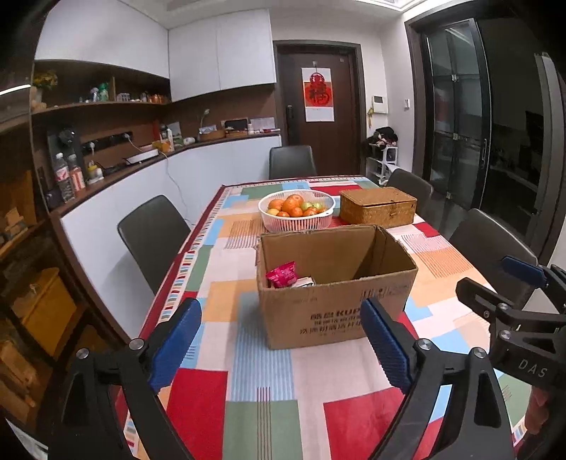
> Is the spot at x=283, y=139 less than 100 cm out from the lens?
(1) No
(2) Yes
(1)
